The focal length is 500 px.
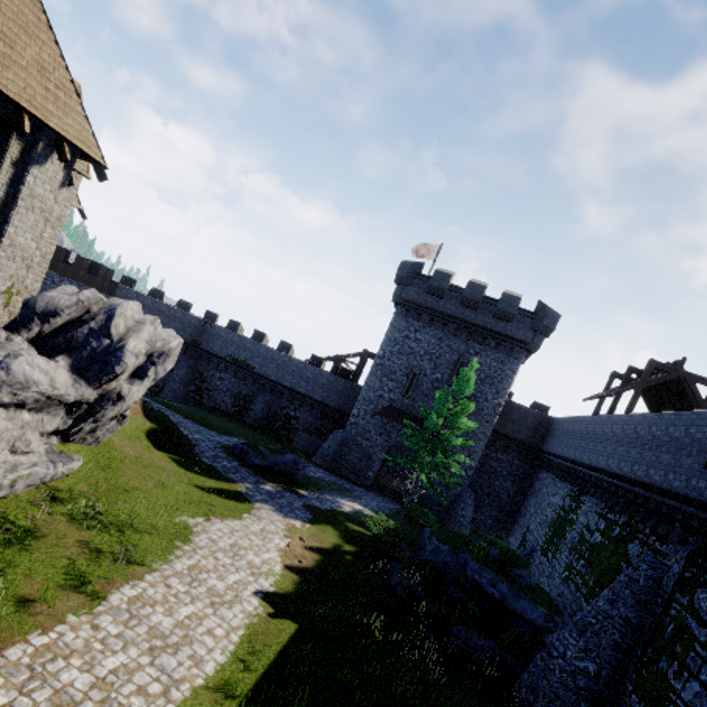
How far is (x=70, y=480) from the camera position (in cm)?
1441

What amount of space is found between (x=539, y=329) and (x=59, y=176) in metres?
30.8

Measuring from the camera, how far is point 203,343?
45.4 metres

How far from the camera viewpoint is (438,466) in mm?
29045

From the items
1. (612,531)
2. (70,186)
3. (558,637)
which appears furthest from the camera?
(612,531)

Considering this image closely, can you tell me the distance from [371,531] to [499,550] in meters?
7.42

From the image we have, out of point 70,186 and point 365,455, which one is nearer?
point 70,186

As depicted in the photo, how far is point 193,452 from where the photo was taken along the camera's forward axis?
81.8ft

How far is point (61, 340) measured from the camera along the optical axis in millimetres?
15296

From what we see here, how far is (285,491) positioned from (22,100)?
65.1 feet

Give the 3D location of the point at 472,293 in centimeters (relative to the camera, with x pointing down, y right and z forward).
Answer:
(-413, 840, 3724)

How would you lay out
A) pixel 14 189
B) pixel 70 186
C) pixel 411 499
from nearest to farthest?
pixel 14 189, pixel 70 186, pixel 411 499

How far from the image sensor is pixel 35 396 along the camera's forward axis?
1247cm

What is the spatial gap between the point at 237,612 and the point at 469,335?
28.8 meters

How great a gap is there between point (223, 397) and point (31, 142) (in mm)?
33328

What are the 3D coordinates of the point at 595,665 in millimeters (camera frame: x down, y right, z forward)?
(8673, 6634, 13912)

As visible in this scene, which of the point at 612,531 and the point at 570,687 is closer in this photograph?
the point at 570,687

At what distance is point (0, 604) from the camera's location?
8.90 m

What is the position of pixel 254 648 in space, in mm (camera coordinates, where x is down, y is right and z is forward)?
(7329, -2450, 11672)

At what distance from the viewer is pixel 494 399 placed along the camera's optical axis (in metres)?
36.9

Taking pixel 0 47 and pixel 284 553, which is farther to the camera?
pixel 284 553

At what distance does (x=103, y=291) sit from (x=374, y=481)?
27.8 m

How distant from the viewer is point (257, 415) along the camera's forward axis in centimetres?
4269
